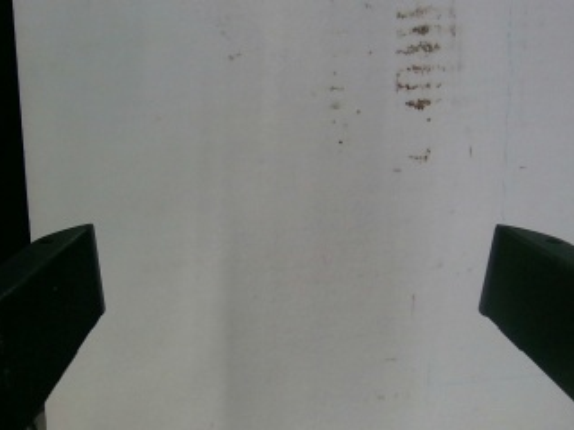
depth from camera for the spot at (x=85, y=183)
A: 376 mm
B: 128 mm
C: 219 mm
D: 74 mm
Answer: C: 219 mm
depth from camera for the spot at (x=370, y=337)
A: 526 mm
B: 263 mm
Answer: B: 263 mm
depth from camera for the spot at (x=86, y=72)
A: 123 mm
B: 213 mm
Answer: B: 213 mm
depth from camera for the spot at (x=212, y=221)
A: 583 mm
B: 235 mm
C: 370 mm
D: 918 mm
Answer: B: 235 mm
